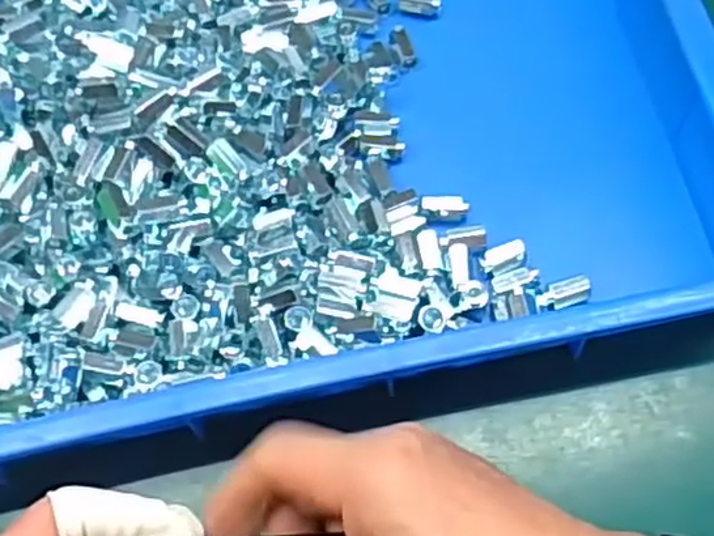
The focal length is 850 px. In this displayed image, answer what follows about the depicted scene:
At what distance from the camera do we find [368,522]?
27.0 centimetres

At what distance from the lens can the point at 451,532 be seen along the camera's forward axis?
0.26m

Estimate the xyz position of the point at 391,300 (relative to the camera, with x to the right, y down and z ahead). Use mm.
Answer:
(16, 14, 360)

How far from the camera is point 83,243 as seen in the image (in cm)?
38.1

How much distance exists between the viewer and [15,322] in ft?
1.22

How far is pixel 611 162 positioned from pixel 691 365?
10.4 centimetres

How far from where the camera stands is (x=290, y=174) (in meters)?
0.39

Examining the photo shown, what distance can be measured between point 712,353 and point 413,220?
0.480 ft

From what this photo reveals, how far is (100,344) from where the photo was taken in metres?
0.36

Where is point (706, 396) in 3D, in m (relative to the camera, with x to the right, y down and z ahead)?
(0.151, 0.055, 0.349)

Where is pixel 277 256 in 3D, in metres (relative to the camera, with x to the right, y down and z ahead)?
(-0.033, -0.004, 0.371)

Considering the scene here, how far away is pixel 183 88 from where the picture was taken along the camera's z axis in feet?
1.30

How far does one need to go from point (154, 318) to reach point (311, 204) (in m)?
0.08

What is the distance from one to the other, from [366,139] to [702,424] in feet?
0.65

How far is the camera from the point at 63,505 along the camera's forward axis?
292 millimetres

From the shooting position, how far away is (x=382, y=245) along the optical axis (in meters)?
0.37

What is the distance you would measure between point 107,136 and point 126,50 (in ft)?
0.14
